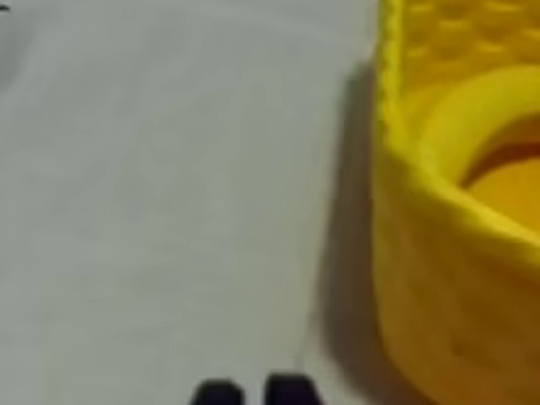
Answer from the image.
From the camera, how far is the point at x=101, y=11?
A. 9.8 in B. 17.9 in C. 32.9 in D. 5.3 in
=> B.
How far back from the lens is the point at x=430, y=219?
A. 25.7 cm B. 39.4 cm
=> A.
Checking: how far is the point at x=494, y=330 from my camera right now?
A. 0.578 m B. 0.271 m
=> B.
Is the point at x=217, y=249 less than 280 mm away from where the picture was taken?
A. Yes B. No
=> B.
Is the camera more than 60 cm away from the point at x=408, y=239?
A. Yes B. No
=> B.
